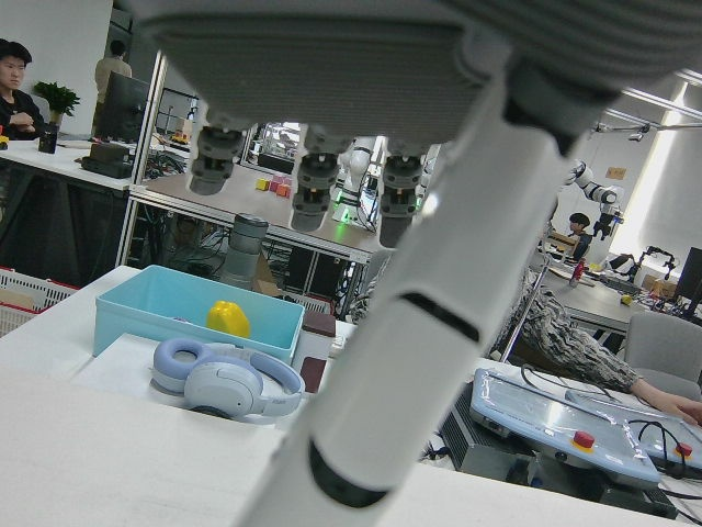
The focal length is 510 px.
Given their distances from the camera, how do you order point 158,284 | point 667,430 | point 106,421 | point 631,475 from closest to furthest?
point 106,421 < point 631,475 < point 158,284 < point 667,430

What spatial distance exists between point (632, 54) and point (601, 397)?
4.463ft

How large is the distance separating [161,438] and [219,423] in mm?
75

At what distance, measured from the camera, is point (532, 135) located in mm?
71

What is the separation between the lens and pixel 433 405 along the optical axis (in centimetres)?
7.3

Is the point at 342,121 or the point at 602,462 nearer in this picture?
the point at 342,121

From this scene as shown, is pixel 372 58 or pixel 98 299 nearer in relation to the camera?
pixel 372 58

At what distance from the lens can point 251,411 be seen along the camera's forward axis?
63.8 centimetres

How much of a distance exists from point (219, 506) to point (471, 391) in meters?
0.604

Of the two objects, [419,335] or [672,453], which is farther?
[672,453]

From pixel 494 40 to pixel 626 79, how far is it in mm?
19

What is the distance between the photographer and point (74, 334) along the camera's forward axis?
859 millimetres

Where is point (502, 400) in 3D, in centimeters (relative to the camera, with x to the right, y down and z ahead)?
(26.9, 24.8, 90.8)

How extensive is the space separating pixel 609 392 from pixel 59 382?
126.3cm

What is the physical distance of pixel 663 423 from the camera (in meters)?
1.165

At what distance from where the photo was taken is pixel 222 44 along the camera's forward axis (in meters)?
0.084

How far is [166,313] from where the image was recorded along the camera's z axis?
100.4cm

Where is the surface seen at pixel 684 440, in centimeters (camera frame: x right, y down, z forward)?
(73.2, 39.5, 111.3)

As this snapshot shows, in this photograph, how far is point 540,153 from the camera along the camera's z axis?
0.071m

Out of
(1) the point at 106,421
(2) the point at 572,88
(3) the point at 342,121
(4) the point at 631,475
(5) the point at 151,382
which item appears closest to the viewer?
(2) the point at 572,88

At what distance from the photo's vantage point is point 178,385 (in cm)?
66.0

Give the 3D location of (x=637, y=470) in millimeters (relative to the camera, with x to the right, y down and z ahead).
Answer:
(438, 321, 776)

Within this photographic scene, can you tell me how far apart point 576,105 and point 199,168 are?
0.154 metres
